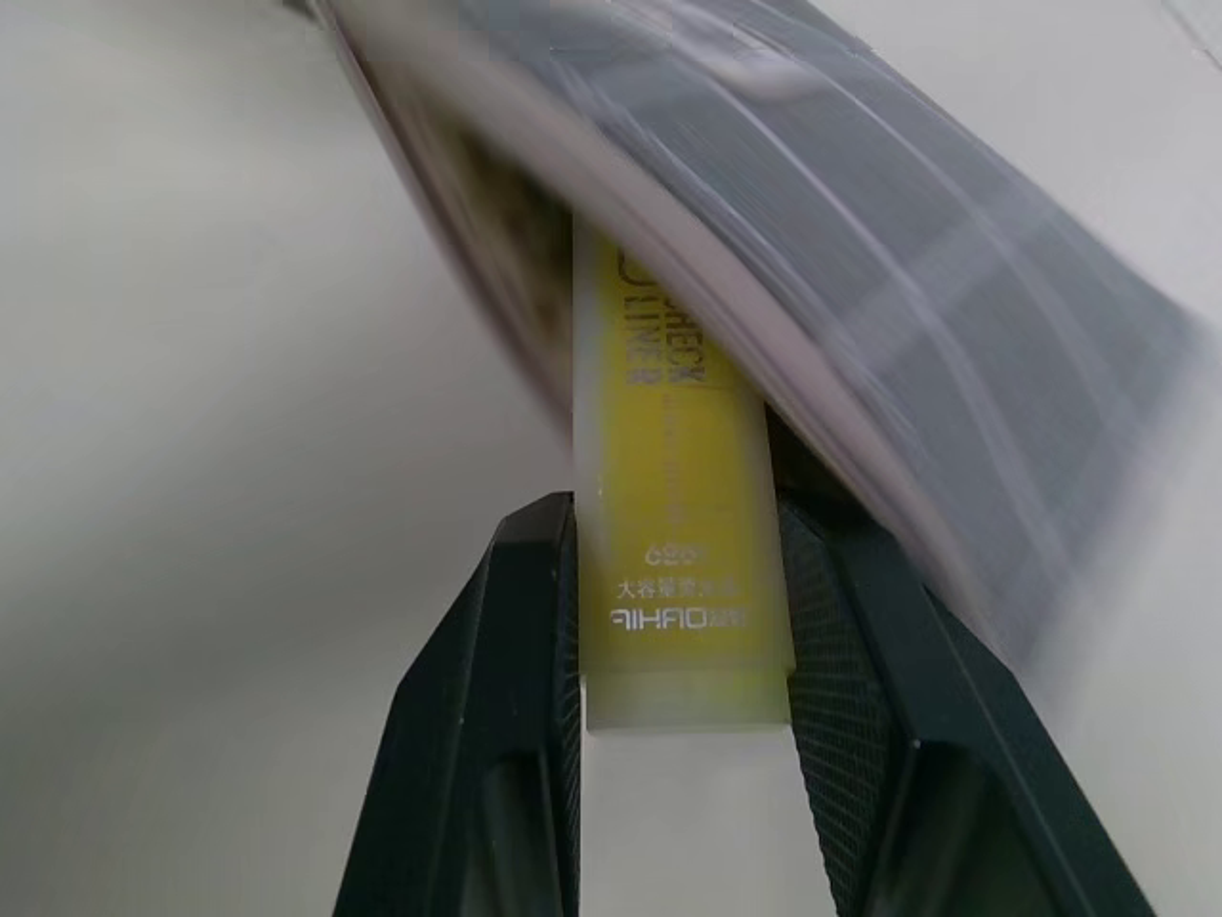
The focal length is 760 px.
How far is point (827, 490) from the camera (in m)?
0.08
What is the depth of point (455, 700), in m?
0.06
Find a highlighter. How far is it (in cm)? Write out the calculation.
Position in the image: (678, 574)
Endpoints: (678, 307), (689, 727)
Apparent size = sqrt((689 - 678)^2 + (727 - 307)^2) = 420 px
Actual size: about 4.9 cm
Distance = focal length * actual size / apparent size = 760 * 4.9 / 420 = 8.9 cm
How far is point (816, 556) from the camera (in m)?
0.08
